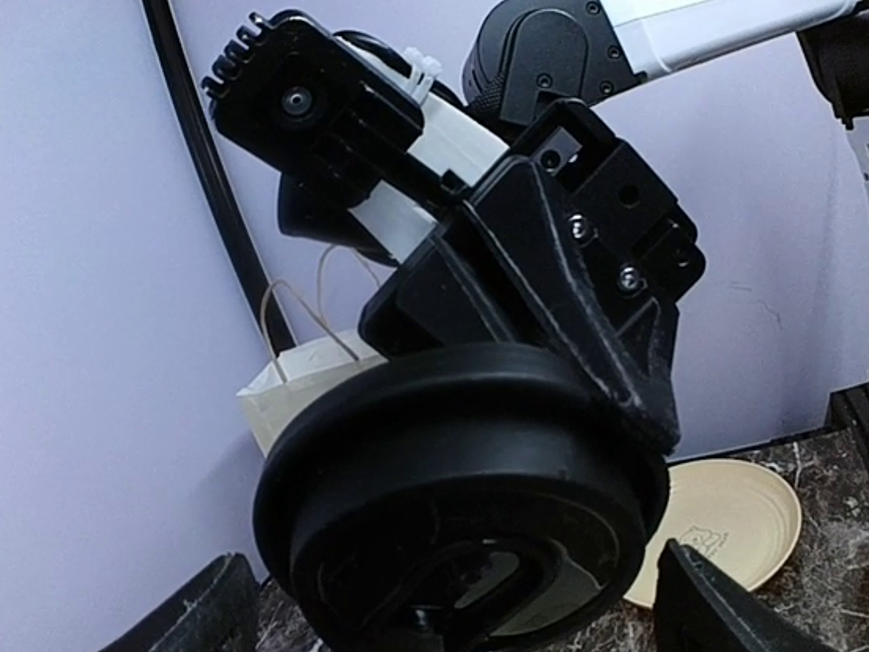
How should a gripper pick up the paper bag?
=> Lift it gently by its handles so the paper doesn't crumple or tear.
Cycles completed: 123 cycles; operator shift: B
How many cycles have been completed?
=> 123 cycles have been completed.
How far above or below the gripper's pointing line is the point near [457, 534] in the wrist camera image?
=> up: 18 millimetres
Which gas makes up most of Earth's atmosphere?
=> Nitrogen
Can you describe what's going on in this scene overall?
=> A black and white robot arm reaches in from the top right, with a large round black object just below its end. Behind it are a pale paper bag with string handles and a cream plate on a dark marbled surface. Plain pale walls fill the background.
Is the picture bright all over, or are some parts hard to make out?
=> Bright walls, but dark areas lack detail
